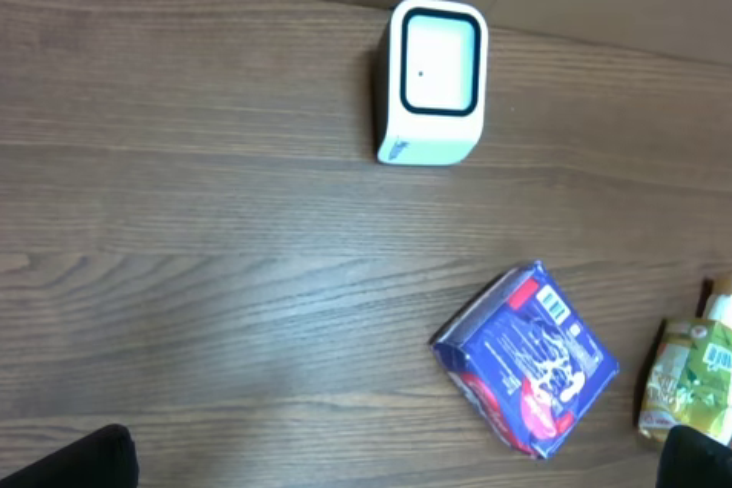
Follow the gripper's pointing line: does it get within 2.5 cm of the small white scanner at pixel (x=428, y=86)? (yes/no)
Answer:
no
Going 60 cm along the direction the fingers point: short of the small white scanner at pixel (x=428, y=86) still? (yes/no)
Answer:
no
